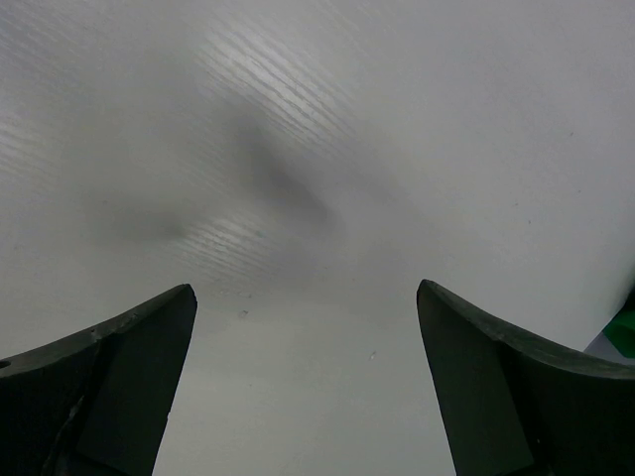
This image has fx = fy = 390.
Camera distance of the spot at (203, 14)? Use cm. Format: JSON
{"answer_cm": 13.9}

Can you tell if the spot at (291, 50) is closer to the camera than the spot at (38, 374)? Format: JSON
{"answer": false}

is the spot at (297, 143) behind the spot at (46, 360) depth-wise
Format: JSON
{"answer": true}

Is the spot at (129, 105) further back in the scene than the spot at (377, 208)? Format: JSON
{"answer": false}

